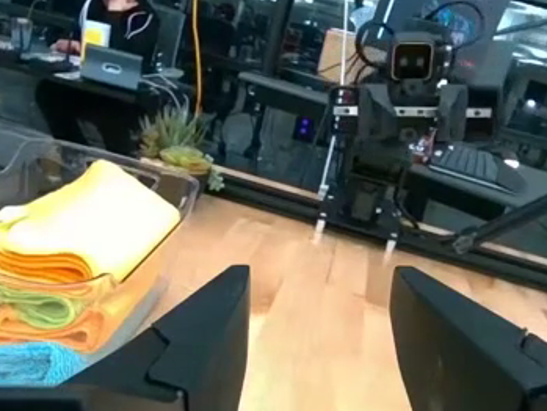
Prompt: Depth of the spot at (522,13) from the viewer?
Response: ~2.64 metres

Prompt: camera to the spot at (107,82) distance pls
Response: ~1.83 metres

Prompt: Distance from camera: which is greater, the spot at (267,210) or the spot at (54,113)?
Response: The spot at (54,113)

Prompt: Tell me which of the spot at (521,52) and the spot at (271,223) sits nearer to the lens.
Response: The spot at (271,223)

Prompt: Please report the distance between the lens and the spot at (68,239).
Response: ~0.34 metres

